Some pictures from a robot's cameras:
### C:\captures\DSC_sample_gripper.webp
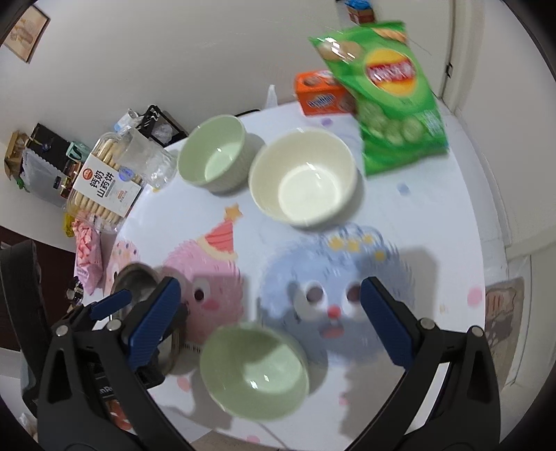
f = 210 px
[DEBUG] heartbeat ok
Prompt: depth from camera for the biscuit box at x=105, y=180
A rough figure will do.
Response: 354 mm.

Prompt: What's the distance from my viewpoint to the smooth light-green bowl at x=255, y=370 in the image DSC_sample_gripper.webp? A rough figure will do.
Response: 222 mm.

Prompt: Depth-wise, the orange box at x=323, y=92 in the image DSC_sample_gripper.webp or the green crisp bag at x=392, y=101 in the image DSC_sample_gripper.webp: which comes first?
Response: The green crisp bag.

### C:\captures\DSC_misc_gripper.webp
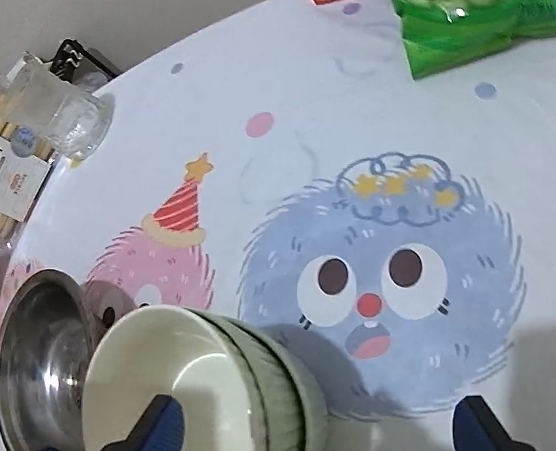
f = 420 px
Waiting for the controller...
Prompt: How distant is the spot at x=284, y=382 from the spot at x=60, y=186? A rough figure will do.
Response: 414 mm.

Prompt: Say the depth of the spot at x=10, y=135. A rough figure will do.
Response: 447 mm.

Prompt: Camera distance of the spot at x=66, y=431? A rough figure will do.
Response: 327 mm.

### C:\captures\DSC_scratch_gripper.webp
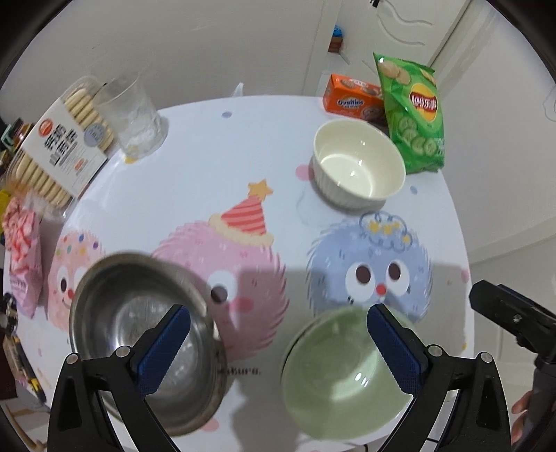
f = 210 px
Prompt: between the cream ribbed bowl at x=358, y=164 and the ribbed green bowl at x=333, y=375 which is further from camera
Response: The cream ribbed bowl.

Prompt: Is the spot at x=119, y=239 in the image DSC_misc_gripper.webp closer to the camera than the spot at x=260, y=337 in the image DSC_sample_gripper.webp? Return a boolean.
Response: False

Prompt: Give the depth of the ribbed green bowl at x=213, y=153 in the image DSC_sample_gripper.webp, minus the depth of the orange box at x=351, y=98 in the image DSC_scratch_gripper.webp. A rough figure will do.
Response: 85 mm.

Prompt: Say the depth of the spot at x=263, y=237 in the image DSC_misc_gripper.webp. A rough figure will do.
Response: 297 mm.

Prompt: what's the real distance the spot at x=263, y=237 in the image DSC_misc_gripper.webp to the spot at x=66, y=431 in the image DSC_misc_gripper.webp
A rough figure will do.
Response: 266 mm.

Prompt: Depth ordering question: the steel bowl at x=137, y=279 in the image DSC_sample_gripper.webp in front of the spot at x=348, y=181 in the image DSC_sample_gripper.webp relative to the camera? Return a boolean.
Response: False

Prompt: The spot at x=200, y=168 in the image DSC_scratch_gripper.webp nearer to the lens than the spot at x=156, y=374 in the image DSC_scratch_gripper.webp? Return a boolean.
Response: False

